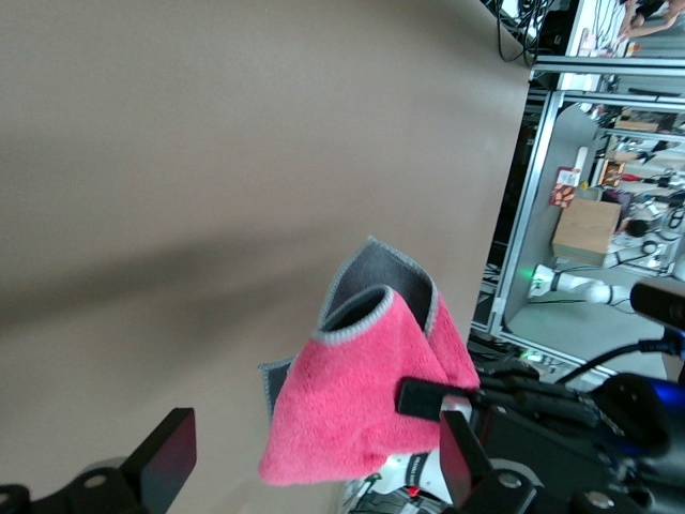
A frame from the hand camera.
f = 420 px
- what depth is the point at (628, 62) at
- approximately 126.5 centimeters
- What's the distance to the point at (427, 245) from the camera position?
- approximately 98.9 centimeters
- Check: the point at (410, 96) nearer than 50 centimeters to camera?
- no
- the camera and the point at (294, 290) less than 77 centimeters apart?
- yes
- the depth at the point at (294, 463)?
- approximately 23.2 centimeters
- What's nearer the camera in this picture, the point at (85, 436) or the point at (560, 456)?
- the point at (560, 456)
